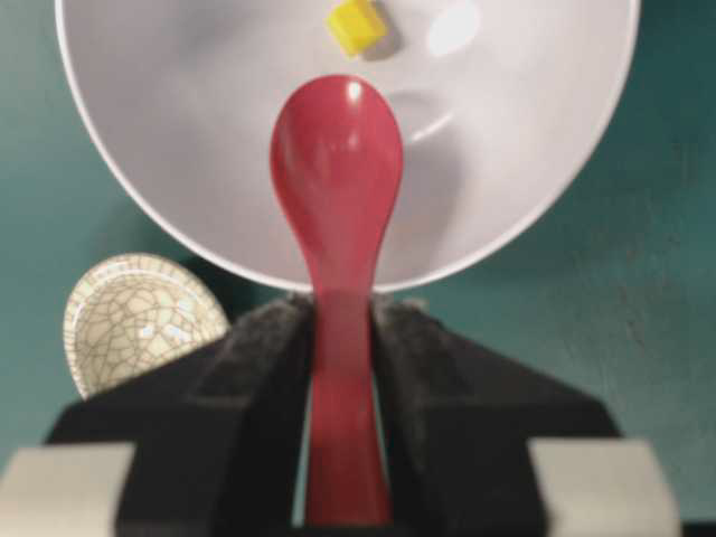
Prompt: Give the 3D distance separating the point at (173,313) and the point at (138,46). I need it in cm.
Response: roughly 11.3 centimetres

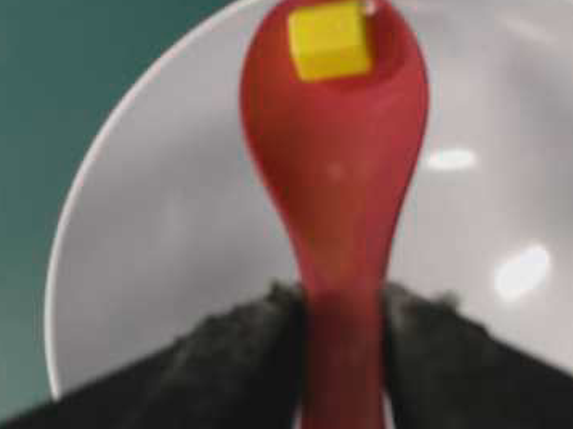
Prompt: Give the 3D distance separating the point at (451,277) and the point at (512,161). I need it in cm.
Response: roughly 3.6 centimetres

